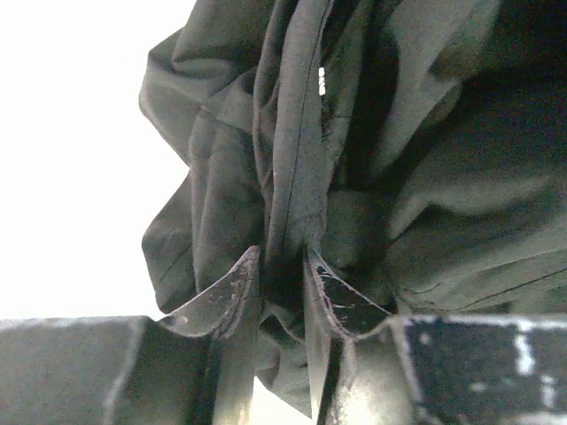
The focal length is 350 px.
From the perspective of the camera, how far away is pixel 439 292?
6.31 inches

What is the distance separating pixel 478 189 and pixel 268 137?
0.089 metres

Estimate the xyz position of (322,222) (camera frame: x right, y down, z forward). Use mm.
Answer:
(16, 4, 148)

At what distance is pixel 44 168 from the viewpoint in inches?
14.00

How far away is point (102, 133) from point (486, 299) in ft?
1.069

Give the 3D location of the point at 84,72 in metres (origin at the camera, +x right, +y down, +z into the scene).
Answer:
(-0.185, -0.130, 0.314)

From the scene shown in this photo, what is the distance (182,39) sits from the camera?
18.7 centimetres

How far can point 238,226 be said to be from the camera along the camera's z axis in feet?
0.515

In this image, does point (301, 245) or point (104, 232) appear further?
point (104, 232)

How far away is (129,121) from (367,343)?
0.317 meters

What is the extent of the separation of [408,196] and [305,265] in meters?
0.064

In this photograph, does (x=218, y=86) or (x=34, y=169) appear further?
(x=34, y=169)

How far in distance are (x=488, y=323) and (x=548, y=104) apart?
145 mm

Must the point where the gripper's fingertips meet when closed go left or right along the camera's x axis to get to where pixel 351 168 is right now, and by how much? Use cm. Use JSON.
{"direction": "right", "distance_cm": 3.5}

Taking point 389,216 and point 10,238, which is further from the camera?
point 10,238

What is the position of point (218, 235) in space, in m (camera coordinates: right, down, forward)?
(-0.031, 0.010, 0.156)

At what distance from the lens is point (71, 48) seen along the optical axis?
317mm

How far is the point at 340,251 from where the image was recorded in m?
0.161

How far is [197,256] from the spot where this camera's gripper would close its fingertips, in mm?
42

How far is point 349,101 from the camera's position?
0.524 feet

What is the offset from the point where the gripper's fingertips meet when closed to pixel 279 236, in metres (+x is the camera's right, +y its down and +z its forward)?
(0.000, -0.010, -0.026)

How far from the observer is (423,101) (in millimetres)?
143

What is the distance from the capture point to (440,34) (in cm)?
12.7

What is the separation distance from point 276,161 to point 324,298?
0.171ft

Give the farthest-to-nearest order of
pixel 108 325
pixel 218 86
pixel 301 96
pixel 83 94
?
pixel 83 94 → pixel 218 86 → pixel 301 96 → pixel 108 325

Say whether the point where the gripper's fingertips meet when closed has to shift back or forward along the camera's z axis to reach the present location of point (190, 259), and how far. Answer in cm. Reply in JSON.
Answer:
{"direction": "forward", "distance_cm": 4.0}

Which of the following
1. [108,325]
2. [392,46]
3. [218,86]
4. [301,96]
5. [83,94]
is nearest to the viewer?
[108,325]
